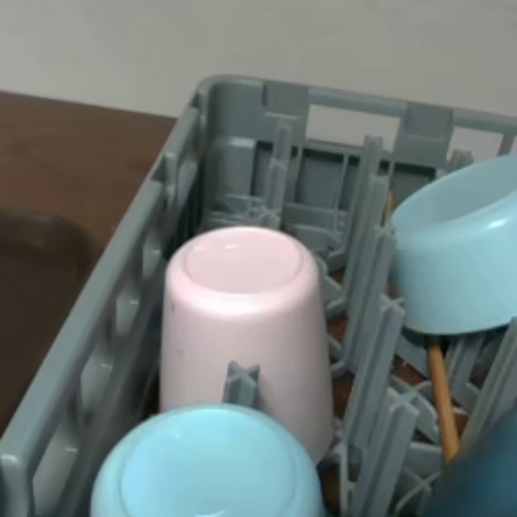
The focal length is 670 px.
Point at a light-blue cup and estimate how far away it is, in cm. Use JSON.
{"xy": [211, 507], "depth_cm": 15.9}
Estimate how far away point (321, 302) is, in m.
0.249
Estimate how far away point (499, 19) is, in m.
0.545
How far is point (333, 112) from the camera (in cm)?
45.6
